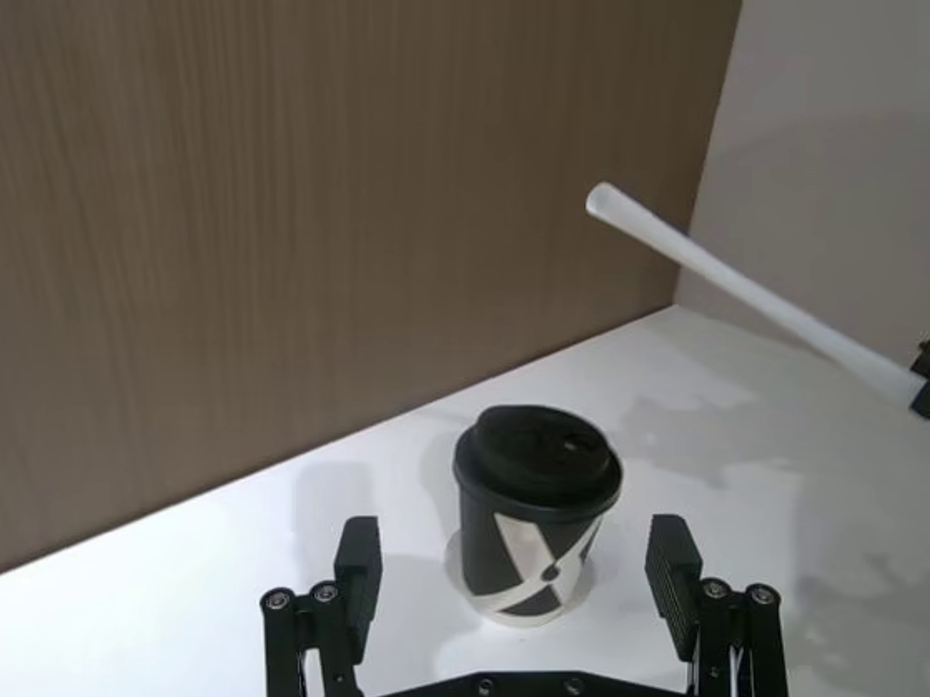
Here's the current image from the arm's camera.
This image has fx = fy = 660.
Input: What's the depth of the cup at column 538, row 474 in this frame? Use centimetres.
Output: 31.0 centimetres
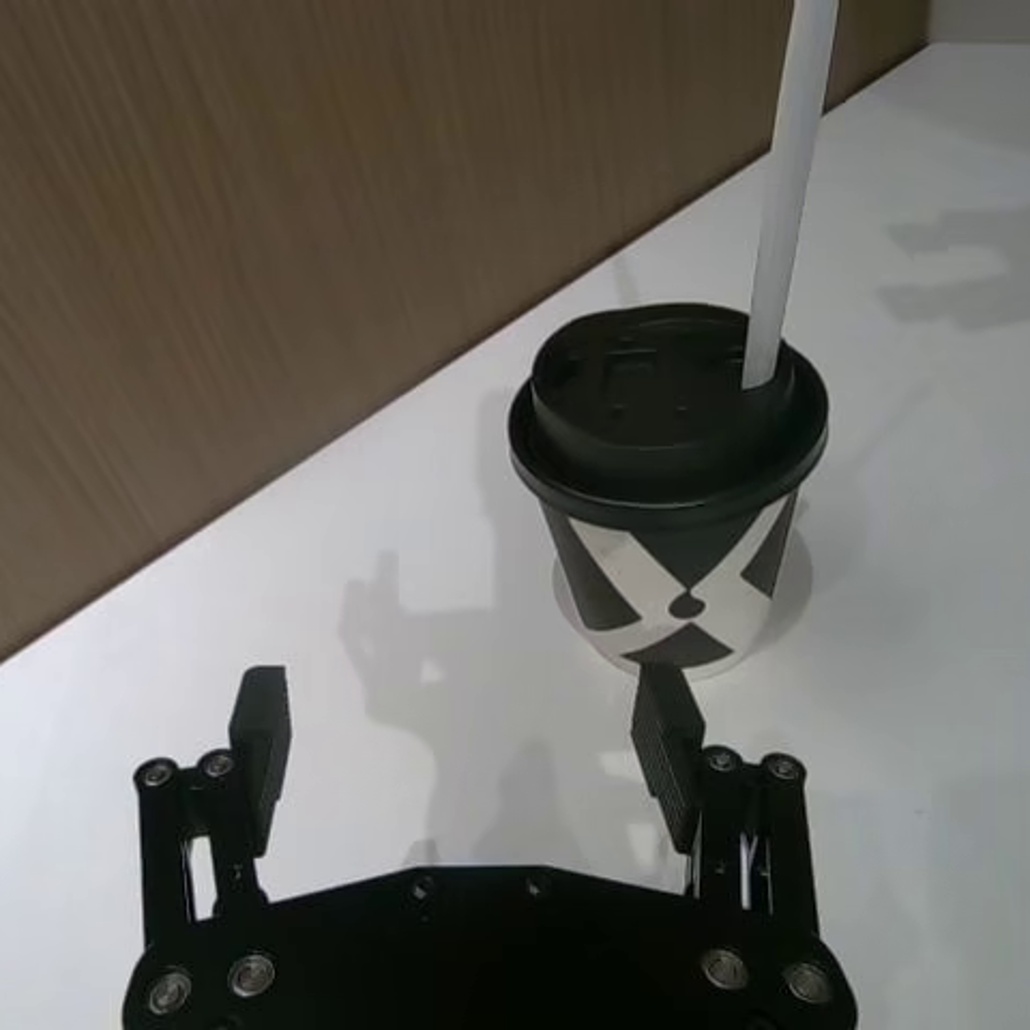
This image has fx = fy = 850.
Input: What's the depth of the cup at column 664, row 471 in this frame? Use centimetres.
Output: 22.0 centimetres
